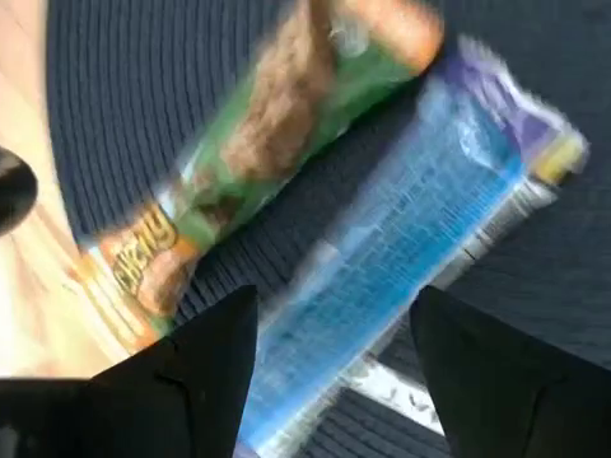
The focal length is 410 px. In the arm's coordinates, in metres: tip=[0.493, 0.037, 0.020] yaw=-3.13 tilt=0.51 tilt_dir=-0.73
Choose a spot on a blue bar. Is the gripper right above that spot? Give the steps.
Blue bar: pixel (400, 275)
Where the gripper would land: (349, 298)
Offset right in the picture ≈ 0.014 m
Offset up in the picture ≈ 0.008 m
Picture right, in the arm's axes = (cos(yaw), sin(yaw)) = (cos(-3.13), sin(-3.13)) = (-1.000, -0.012)
Picture up, in the arm's axes = (-sin(yaw), cos(yaw)) = (0.012, -1.000)
Move = offset right · picture right + offset up · picture up = 0.014 · (-1.000, -0.012) + 0.008 · (0.012, -1.000) = (-0.014, -0.008) m
Goal = tip + move = (0.493, 0.037) + (-0.014, -0.008) = (0.479, 0.029) m
Length of the move = √((-0.014)² + (-0.008)²) = 0.016 m
Lined up (within 0.02 m)? 0.016 < 0.02, so yes
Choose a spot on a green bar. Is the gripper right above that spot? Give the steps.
Green bar: pixel (259, 160)
Where the gripper would land: (349, 298)
Offset right in the picture ≈ -0.024 m
Offset up in the picture ≈ 0.040 m
Picture right, in the arm's axes = (cos(yaw), sin(yaw)) = (cos(-3.13), sin(-3.13)) = (-1.000, -0.012)
Picture up, in the arm's axes = (-sin(yaw), cos(yaw)) = (0.012, -1.000)
Move = offset right · picture right + offset up · picture up = -0.024 · (-1.000, -0.012) + 0.040 · (0.012, -1.000) = (0.024, -0.040) m
Goal = tip + move = (0.493, 0.037) + (0.024, -0.040) = (0.517, -0.003) m
Length of the move = √(0.024² + (-0.040)²) = 0.047 m
Lined up (within 0.02 m)? 0.047 ≥ 0.02, so no
